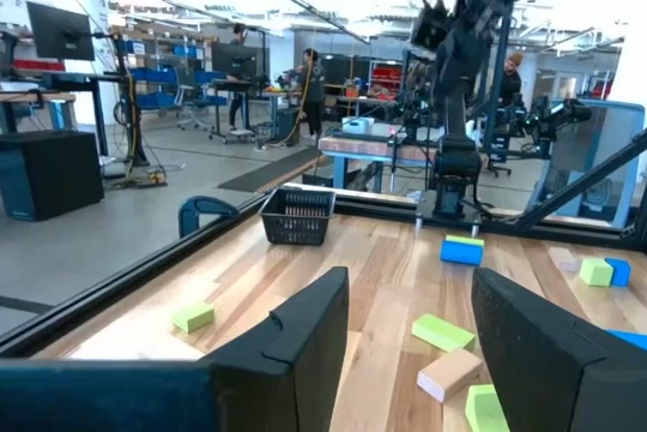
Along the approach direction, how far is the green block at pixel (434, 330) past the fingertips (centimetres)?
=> 25.4 centimetres.
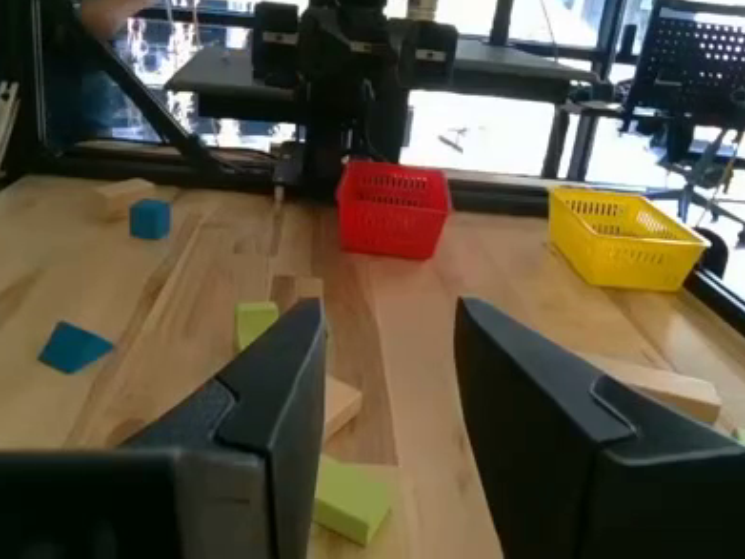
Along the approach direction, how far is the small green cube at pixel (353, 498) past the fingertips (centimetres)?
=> 13.8 centimetres.
